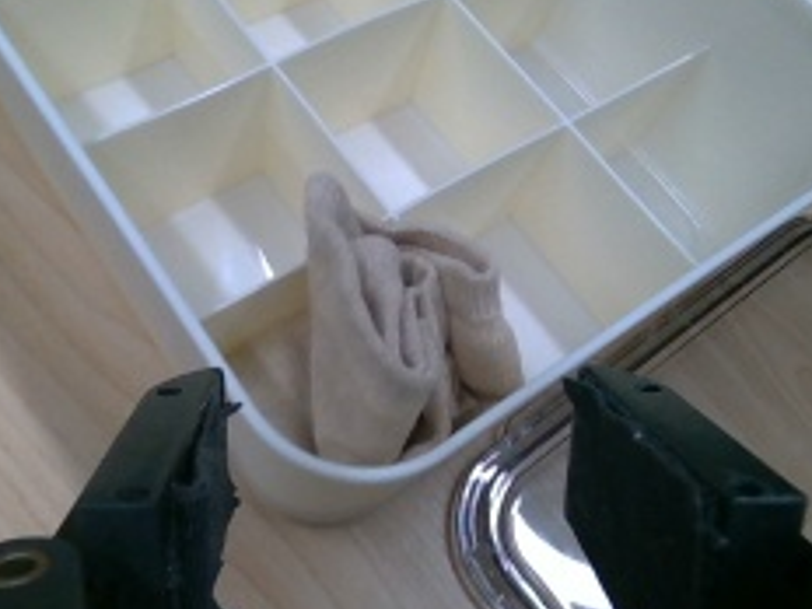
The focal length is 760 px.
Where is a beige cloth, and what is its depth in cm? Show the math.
Location: (414, 358)
Endpoints: (313, 321), (501, 315)
Apparent size = √((501 - 313)² + (321 - 315)²) = 188 px
Actual size ≈ 4.5 cm
Distance from the camera = focal length × actual size / apparent size = 760 × 4.5 / 188 = 18.2 cm
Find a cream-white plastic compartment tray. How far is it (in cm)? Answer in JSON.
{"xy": [561, 131], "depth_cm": 21.8}
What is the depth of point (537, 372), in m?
0.24
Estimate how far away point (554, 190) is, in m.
0.23
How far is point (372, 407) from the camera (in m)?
0.17
